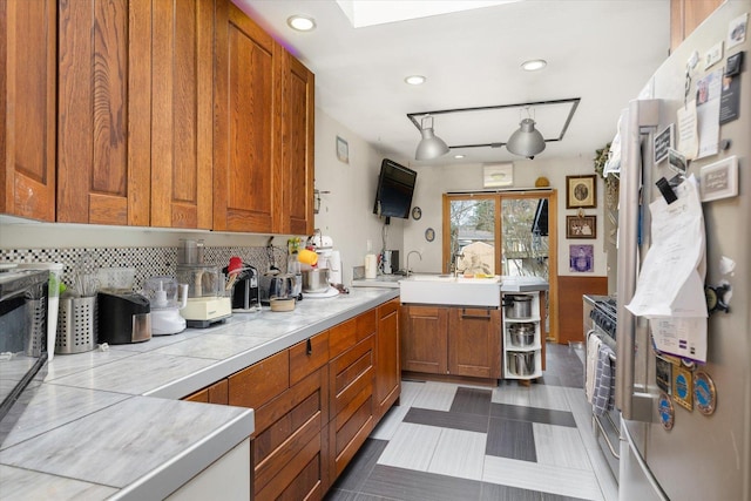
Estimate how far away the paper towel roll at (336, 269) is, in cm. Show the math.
Edge pixels: (335, 250), (335, 285)
True span ≈ 26.4 cm
Span in pixels = 285 − 250 = 35 px
Focal length ≈ 410 px
Depth = focal length × true span / span in pixels = 410 × 26.4 / 35 = 309.3 cm
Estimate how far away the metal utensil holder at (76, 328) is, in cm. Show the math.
Edge pixels: (76, 296), (76, 353)
True span ≈ 18.0 cm
Span in pixels = 353 − 296 = 57 px
Depth = focal length × true span / span in pixels = 410 × 18.0 / 57 = 129.5 cm
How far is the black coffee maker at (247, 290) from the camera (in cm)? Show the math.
Edge pixels: (244, 264), (246, 311)
True span ≈ 23.5 cm
Span in pixels = √((246 − 244)² + (311 − 264)²) = 47 px
Depth = focal length × true span / span in pixels = 410 × 23.5 / 47 = 205.0 cm
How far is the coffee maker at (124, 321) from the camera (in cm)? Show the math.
Edge pixels: (96, 318), (150, 318)
True span ≈ 18.3 cm
Span in pixels = 150 − 96 = 54 px
Depth = focal length × true span / span in pixels = 410 × 18.3 / 54 = 138.9 cm
